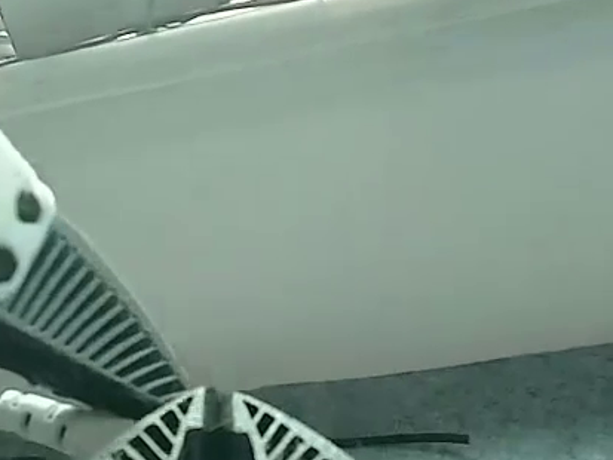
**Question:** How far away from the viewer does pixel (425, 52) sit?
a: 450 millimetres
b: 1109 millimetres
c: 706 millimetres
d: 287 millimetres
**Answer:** a: 450 millimetres

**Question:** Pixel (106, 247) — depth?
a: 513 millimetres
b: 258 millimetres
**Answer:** a: 513 millimetres

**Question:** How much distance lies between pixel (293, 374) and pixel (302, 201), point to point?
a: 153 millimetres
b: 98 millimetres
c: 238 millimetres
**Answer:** a: 153 millimetres

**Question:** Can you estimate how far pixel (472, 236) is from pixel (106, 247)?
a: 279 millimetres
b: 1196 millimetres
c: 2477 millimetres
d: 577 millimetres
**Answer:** a: 279 millimetres

